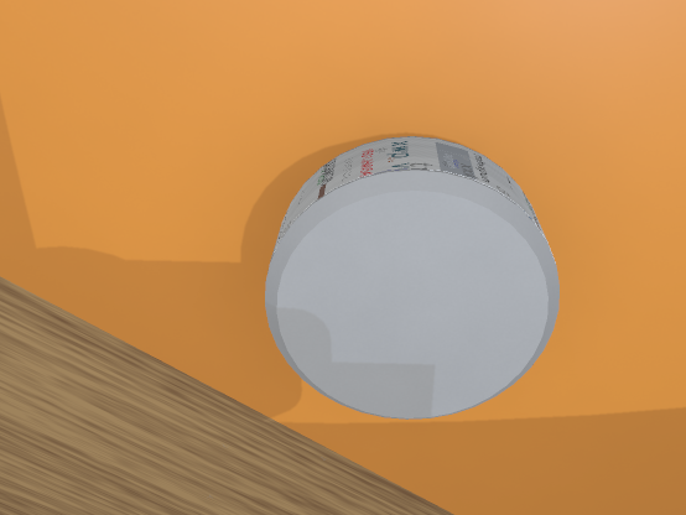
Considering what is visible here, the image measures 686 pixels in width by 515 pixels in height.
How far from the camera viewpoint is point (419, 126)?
206mm

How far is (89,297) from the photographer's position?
0.24 m

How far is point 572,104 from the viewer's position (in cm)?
20.0

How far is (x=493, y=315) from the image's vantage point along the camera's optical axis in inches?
7.68

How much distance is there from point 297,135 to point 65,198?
0.259ft

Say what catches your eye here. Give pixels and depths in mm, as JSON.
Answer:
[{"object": "can", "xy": [411, 280], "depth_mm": 191}]

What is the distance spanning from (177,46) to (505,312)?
12.0 cm

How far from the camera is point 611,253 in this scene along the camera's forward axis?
8.77 inches

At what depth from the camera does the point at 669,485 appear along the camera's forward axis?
10.64 inches

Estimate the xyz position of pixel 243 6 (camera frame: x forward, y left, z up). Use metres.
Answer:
(0.193, 0.027, 0.069)

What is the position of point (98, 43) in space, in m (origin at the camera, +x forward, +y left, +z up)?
(0.200, 0.070, 0.061)

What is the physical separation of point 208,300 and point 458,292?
0.302ft

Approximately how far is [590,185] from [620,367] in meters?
0.07

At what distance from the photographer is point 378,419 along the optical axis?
0.859ft

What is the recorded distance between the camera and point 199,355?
9.91 inches
